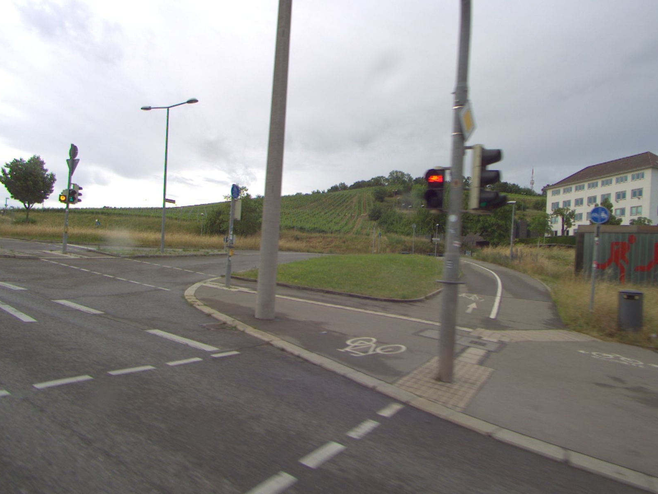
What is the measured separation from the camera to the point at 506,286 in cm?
1637

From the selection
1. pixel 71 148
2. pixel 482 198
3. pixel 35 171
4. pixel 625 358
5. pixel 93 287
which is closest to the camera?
pixel 482 198

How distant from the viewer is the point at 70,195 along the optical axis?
1818 cm

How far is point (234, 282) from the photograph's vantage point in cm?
1435

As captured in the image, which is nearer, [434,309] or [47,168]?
[434,309]

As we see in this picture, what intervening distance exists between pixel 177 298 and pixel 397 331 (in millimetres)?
5702

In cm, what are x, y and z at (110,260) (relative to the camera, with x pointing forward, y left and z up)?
(1783, 949, -58)

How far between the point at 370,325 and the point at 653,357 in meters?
5.66

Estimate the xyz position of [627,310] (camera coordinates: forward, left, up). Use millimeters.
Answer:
(9273, -6936, -1418)

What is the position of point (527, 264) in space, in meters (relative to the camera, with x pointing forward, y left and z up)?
(23.28, -11.47, -0.96)

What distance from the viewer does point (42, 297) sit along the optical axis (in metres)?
8.37

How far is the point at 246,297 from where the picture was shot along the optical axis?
1132cm

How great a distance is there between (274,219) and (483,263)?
21.9m

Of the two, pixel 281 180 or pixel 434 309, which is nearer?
pixel 281 180

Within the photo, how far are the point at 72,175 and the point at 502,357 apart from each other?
19.2 metres

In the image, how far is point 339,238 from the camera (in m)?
55.7

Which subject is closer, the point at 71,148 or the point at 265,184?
the point at 265,184

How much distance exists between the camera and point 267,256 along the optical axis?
8512 millimetres

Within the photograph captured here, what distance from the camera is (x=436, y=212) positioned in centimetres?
559

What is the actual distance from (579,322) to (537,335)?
2.03 metres

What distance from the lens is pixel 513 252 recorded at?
25.7 metres

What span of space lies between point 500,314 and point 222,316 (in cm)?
735

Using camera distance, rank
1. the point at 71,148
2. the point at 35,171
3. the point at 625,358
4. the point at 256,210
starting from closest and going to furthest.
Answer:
the point at 625,358, the point at 71,148, the point at 35,171, the point at 256,210
